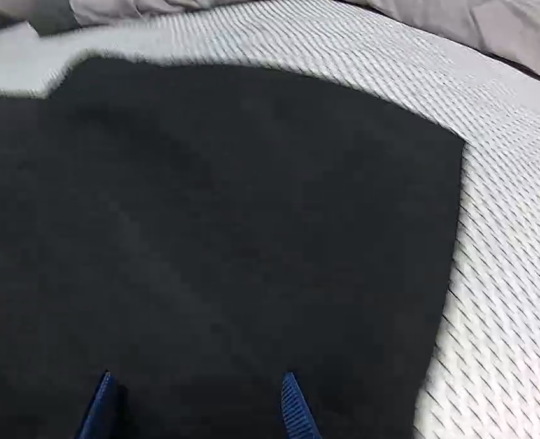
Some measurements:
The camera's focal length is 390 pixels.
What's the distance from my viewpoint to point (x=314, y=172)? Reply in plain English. 198 mm from the camera.
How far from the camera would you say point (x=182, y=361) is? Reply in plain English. 132 mm or so.
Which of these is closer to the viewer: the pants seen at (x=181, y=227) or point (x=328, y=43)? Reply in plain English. the pants seen at (x=181, y=227)
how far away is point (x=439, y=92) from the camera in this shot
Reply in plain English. Estimated at 311 mm.
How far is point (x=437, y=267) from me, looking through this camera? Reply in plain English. 172 mm or so.
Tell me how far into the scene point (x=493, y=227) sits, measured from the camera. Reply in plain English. I'd estimate 202 mm.
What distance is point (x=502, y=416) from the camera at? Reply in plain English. 128 mm.
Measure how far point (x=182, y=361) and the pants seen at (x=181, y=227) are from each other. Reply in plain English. About 65 mm.
